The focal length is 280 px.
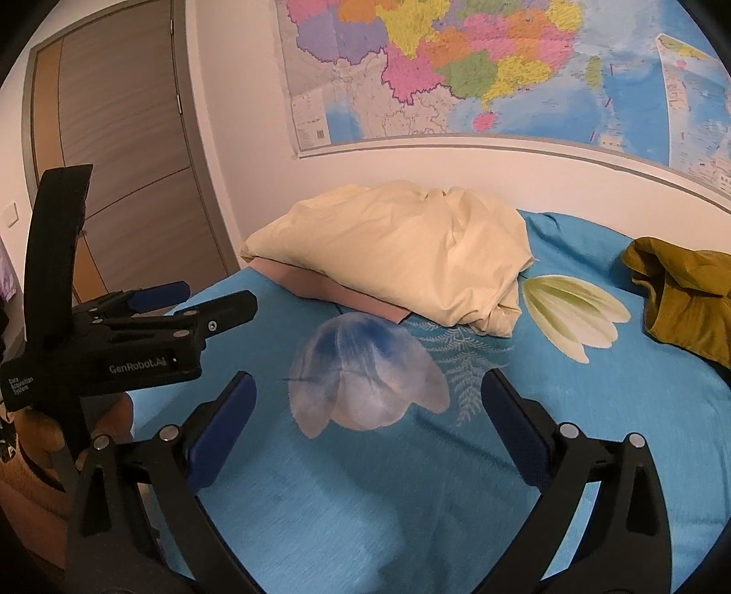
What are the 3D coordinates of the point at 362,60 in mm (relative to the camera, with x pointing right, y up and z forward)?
(-6, 428, 384)

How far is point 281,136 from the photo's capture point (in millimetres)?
665

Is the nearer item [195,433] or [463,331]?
[195,433]

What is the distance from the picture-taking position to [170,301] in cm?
19.4

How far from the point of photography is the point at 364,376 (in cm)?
21.8

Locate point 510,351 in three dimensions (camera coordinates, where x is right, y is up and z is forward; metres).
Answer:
(0.120, -0.047, 0.210)

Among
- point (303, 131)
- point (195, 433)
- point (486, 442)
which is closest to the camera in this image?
point (195, 433)

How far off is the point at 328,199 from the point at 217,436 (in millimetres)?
422

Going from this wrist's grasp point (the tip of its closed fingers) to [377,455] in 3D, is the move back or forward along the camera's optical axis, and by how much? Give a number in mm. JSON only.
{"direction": "forward", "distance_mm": 31}

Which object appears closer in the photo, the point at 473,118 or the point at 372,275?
the point at 372,275

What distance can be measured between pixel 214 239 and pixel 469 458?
1358 mm

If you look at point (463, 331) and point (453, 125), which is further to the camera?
point (453, 125)

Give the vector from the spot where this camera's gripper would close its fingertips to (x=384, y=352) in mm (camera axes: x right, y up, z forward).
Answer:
(15, -13, 108)

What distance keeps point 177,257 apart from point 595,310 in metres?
1.389

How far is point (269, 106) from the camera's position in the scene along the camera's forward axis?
0.637 meters

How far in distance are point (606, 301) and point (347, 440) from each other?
295mm

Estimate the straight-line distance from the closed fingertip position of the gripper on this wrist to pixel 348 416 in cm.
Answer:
7.9

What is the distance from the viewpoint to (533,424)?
68 mm

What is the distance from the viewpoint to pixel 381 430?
0.176 metres

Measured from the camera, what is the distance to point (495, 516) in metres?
0.108

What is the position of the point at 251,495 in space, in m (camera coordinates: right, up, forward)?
(-0.076, -0.132, 0.139)

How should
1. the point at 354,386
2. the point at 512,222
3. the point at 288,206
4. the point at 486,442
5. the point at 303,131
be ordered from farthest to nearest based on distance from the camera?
the point at 288,206, the point at 303,131, the point at 512,222, the point at 354,386, the point at 486,442

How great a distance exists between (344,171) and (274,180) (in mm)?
346

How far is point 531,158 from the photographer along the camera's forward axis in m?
0.299

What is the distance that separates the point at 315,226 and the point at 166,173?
1107mm

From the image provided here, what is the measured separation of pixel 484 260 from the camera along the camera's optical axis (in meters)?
0.228

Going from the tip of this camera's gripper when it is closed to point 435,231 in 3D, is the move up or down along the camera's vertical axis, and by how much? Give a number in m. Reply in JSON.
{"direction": "up", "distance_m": 0.095}
